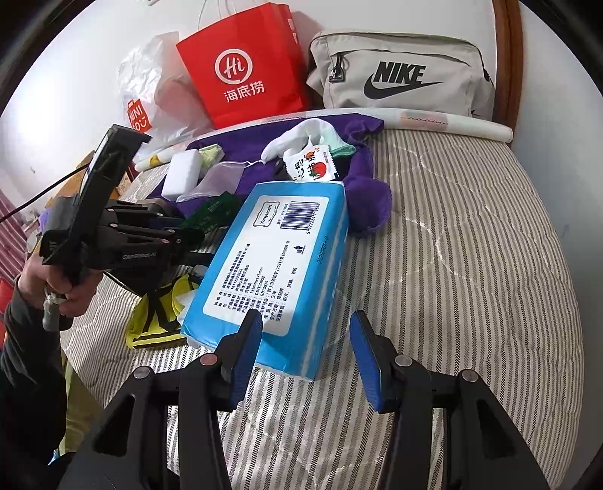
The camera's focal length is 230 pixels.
How far into the scene is the point at (264, 261), counting from the camera? Measure in millimetres.
=> Estimated at 158 millimeters.
please estimate depth for the point at (270, 219)
Measure in millimetres.
=> About 181 millimeters from the camera.
How far apart are the point at (179, 194) and the point at (470, 191) in real space, point to point? Measure in millimetres.
=> About 405 millimeters.
I need the depth offset of the point at (394, 83) relative to the point at (458, 342), please. Measure in millimetres.
=> The point at (394, 83) is farther by 141 millimeters.
